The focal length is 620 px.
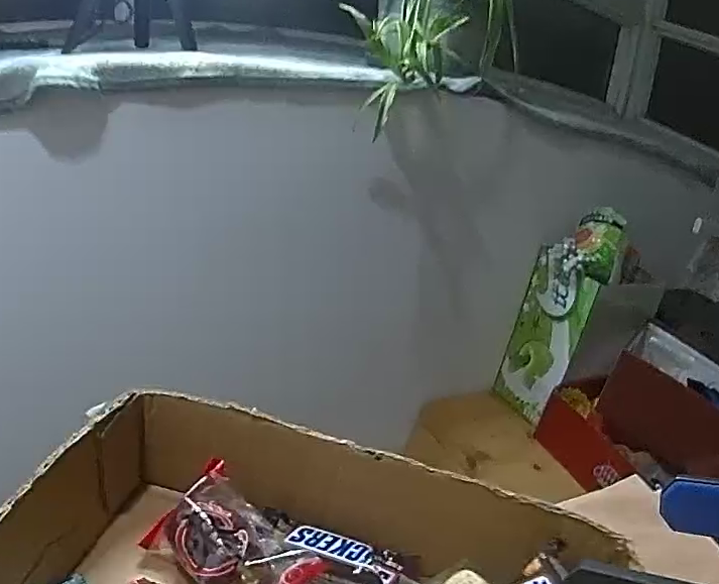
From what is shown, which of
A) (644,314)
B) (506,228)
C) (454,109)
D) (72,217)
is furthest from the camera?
(644,314)

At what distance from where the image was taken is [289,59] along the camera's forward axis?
611 millimetres

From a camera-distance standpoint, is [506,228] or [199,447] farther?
[506,228]

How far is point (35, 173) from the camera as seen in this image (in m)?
0.48

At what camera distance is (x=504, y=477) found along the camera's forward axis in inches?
30.40

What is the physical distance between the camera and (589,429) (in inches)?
30.80

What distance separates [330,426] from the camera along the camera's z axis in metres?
0.80

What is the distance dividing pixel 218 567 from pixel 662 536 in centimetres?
29.4

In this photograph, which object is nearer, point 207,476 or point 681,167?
point 207,476

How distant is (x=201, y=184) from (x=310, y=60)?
0.607 feet

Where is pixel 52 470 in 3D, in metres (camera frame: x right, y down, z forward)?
(-0.124, 0.070, 0.221)

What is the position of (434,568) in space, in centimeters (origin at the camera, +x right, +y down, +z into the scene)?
(4.1, 13.1, 28.2)

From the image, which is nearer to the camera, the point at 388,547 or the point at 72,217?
the point at 388,547

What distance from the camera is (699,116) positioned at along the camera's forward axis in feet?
6.11

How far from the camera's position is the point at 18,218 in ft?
1.58

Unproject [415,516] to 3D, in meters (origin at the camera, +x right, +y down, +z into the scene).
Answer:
(0.029, 0.103, 0.278)

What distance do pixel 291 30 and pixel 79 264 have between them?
98.9cm

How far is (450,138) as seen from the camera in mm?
698

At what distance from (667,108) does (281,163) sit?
1.84 metres

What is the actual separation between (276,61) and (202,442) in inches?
16.05

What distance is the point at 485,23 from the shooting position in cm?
61.3

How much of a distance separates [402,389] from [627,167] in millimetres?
495

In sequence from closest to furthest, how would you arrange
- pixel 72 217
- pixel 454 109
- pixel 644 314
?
pixel 72 217 < pixel 454 109 < pixel 644 314
